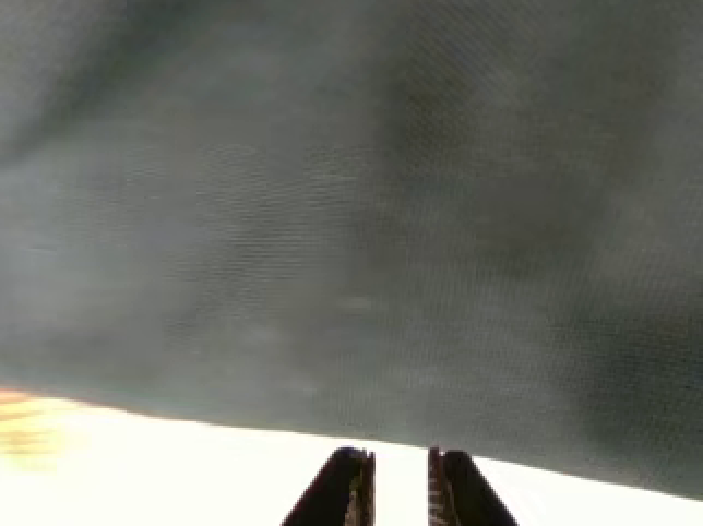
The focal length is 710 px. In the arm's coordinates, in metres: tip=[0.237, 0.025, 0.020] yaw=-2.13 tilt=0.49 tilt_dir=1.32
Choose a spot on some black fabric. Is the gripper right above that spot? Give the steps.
Black fabric: at (525, 145)
Going straight down, the gripper lands at: (489, 332)
Gap right in the picture ≈ 0.003 m
Gap up in the picture ≈ 0.036 m
Picture right, in the arm's axes = (cos(yaw), sin(yaw)) = (cos(-2.13), sin(-2.13)) = (-0.531, -0.848)
Picture up, in the arm's axes = (-sin(yaw), cos(yaw)) = (0.848, -0.531)
Move = gap right × picture right + gap up × picture up = 0.003 × (-0.531, -0.848) + 0.036 × (0.848, -0.531) = (0.029, -0.022) m
Goal = tip + move = (0.237, 0.025) + (0.029, -0.022) = (0.266, 0.003) m
Distance to move = √(0.029² + (-0.022)²) = 0.036 m
Lined up (within 0.02 m)? 0.036 ≥ 0.02, so no
